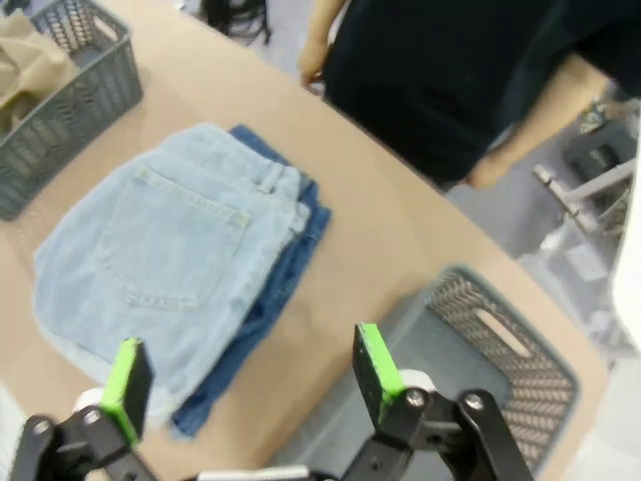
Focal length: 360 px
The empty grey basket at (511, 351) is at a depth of 367 mm.
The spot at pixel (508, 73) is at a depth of 368 mm.
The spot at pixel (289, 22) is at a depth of 1506 mm.
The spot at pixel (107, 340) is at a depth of 305 mm.
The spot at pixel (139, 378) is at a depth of 109 mm.
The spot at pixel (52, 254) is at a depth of 283 mm.
